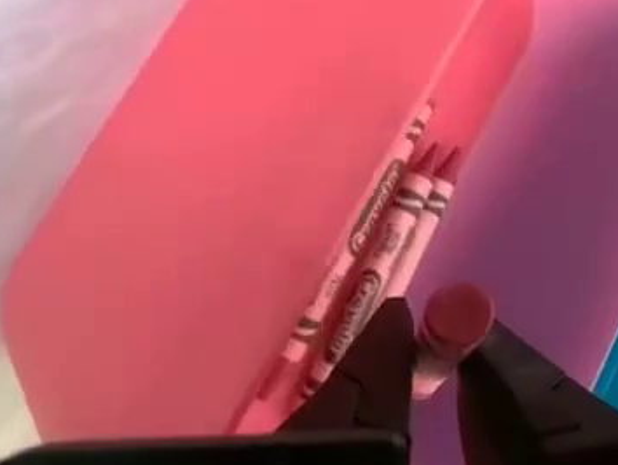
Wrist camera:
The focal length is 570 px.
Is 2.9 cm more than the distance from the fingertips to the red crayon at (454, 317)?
yes
